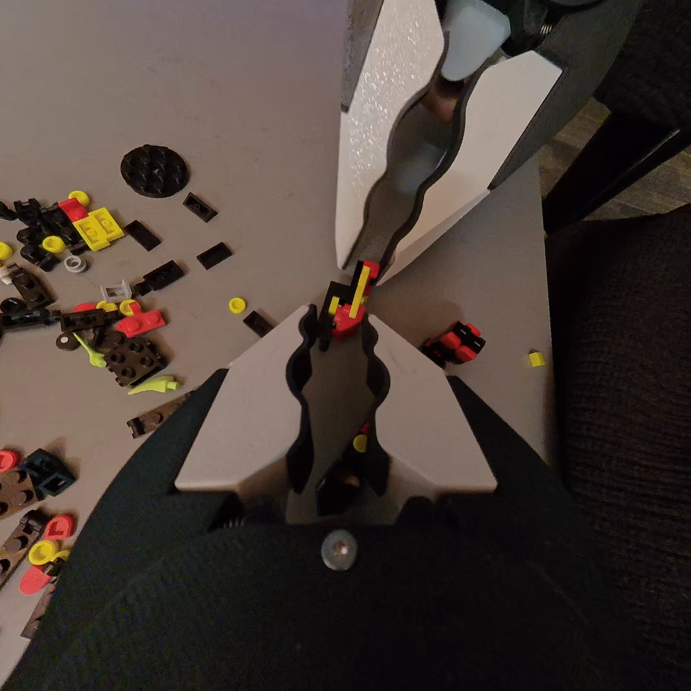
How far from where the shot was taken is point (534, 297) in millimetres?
200

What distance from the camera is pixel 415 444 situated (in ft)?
0.239

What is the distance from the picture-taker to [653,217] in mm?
201

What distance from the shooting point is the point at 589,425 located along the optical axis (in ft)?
0.489

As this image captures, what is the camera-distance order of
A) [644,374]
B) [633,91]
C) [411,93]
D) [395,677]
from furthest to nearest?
[633,91] → [644,374] → [411,93] → [395,677]

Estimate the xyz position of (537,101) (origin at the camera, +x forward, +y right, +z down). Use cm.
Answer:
(11.0, 7.0, -8.8)

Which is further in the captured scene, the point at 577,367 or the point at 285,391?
the point at 577,367

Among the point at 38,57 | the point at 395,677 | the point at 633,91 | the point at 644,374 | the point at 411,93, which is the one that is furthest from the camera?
the point at 633,91

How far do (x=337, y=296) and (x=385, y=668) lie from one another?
0.123m

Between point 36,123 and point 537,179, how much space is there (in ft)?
1.040

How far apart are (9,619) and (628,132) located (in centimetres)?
49.4

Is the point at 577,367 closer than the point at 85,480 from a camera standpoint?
No

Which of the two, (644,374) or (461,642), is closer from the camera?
(461,642)

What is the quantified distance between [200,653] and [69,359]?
0.466 feet

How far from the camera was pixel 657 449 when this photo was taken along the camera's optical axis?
132 mm

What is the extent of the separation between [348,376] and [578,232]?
24.6cm

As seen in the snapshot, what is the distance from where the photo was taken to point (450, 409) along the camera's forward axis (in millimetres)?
82

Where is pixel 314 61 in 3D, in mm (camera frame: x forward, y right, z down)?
(214, -22, -202)

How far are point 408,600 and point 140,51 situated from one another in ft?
0.956

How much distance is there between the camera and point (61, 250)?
0.142m

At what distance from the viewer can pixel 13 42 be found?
16.7cm

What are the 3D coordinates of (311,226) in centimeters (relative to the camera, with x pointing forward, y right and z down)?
(17.8, -2.0, -7.0)

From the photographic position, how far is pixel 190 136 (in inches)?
6.94
